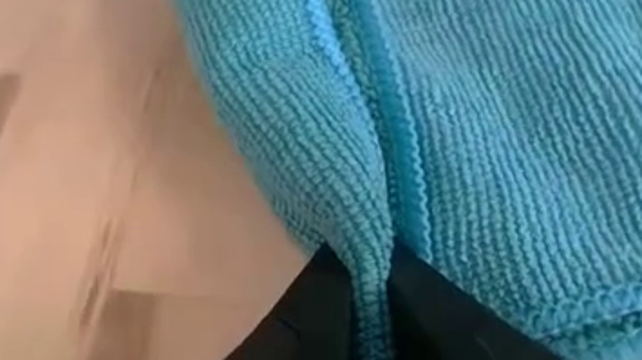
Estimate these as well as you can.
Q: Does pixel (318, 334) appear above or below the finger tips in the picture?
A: below
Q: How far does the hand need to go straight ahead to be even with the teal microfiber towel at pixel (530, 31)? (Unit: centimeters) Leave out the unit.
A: 3.5
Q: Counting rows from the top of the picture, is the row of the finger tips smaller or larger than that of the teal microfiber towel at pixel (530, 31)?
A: larger
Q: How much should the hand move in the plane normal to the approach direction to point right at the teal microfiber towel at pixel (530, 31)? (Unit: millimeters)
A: 38 to the right and 38 up
